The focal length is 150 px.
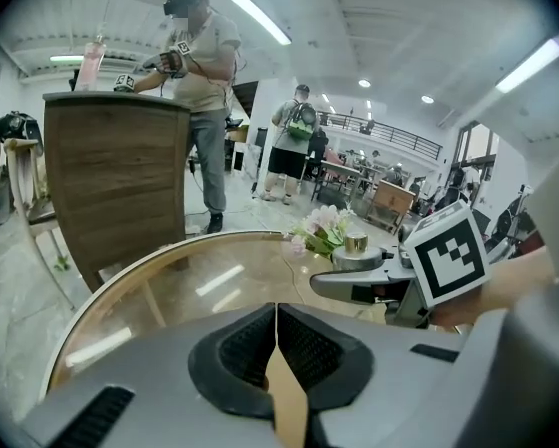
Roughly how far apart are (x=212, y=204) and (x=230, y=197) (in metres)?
0.92

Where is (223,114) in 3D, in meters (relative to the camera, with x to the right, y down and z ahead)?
(-0.353, -0.706, 0.816)

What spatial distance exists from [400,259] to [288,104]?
6.836ft

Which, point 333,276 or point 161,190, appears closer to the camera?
point 333,276

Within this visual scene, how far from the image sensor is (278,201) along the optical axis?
7.312ft

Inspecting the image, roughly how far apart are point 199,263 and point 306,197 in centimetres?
288.4

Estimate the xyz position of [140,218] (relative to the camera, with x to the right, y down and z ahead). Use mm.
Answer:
(-499, -23, 427)

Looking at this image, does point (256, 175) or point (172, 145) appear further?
point (256, 175)

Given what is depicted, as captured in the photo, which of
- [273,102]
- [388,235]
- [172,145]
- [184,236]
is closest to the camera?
[172,145]

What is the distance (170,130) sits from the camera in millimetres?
404

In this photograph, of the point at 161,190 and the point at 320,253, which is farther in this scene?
the point at 161,190

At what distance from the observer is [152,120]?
0.34 metres

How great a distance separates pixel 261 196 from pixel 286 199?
376mm

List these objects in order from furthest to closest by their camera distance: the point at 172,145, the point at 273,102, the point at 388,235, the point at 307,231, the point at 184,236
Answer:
the point at 273,102, the point at 388,235, the point at 184,236, the point at 172,145, the point at 307,231

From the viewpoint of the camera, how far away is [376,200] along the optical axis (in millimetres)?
2305

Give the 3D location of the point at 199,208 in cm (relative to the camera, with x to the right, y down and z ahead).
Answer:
(-78.2, -15.6, 137.2)

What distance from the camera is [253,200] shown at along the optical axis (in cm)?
201.3

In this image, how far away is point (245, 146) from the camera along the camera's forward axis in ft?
10.02

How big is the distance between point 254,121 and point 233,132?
0.62 metres

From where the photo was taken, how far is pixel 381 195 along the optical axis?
2244 mm

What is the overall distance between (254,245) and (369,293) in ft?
0.76

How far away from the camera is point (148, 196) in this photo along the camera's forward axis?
430 mm

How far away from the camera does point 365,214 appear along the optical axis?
270.0cm
